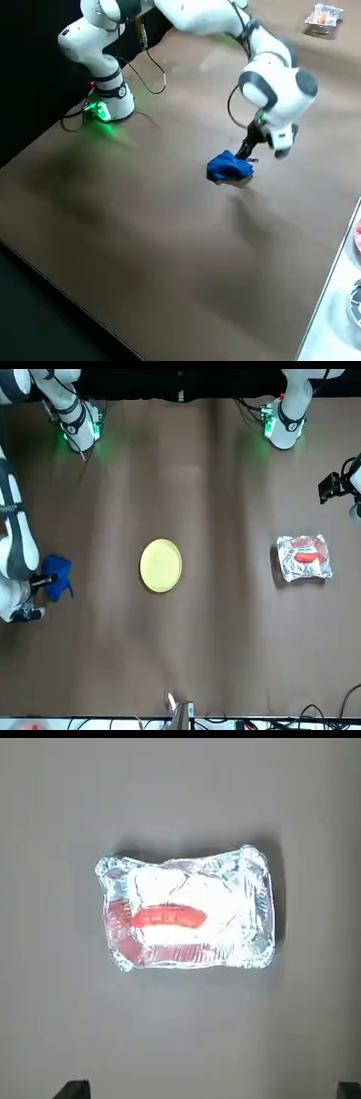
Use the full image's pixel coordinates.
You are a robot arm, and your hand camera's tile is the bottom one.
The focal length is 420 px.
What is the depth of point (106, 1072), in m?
0.678
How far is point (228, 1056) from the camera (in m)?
0.653
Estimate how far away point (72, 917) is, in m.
0.604
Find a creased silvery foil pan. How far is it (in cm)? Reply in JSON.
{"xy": [231, 913], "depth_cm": 57.2}
